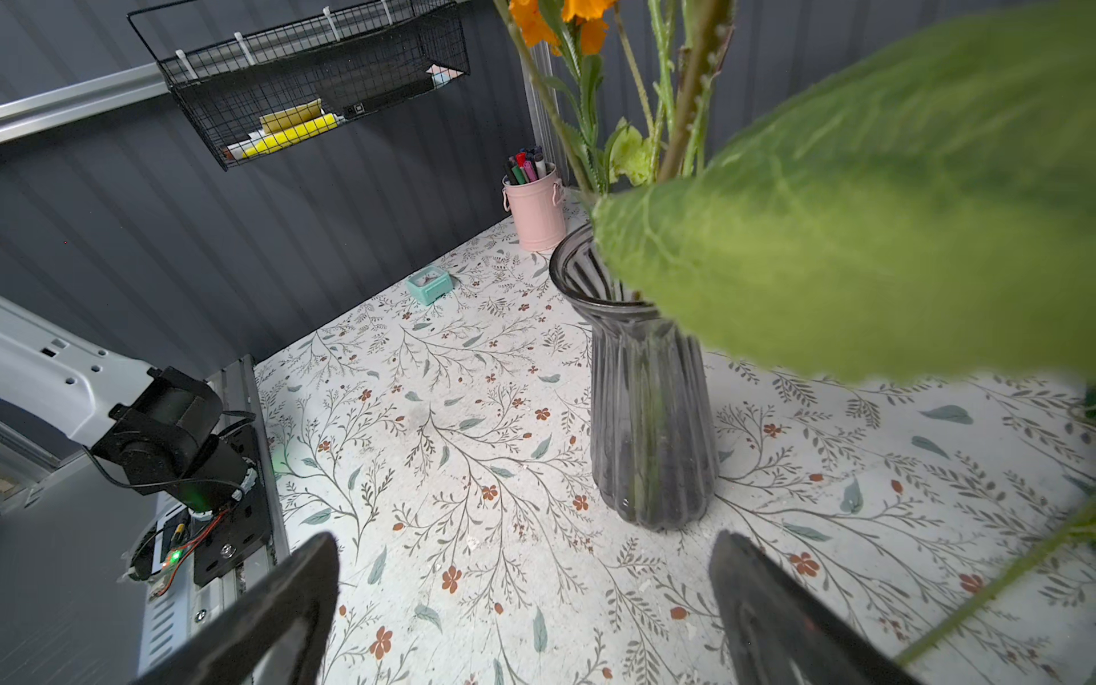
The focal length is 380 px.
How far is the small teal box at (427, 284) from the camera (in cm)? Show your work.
Physical size ≈ 7.1 cm
Opposite edges: (412, 295), (447, 271)
Size in the image = √((447 − 412)² + (295 − 271)²) = 42 px
Depth = focal length × physical size ÷ size in the image = 380 × 7.1 ÷ 42 = 64.2 cm
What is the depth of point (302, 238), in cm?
67.9
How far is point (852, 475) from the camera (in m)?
0.303
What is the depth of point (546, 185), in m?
0.637
